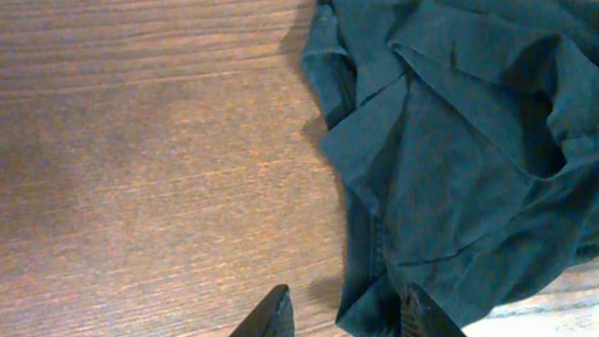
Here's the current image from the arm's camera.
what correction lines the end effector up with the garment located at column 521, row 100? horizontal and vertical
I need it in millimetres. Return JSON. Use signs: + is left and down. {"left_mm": -96, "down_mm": -14}
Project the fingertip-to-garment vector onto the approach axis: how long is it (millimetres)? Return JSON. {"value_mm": 136}
